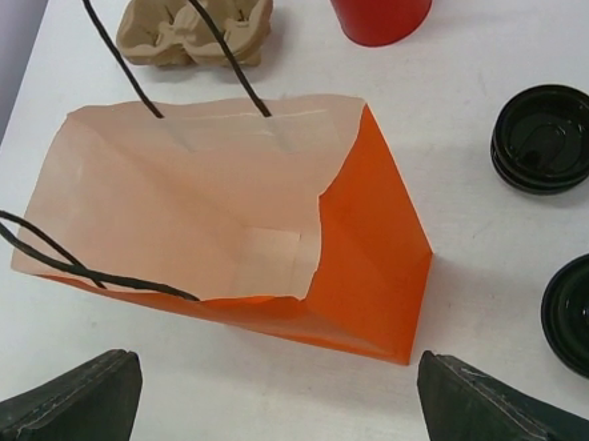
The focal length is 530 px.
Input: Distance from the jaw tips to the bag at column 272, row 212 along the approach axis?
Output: 10.6 in.
